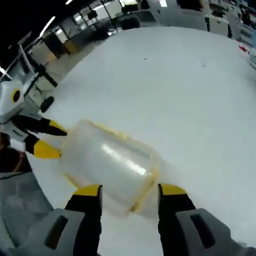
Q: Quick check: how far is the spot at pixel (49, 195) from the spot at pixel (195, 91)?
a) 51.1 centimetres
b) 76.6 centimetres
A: a
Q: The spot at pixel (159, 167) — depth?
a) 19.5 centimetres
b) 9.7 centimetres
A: a
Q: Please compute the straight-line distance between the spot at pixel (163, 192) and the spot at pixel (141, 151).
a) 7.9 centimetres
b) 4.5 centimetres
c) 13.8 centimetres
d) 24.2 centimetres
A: c
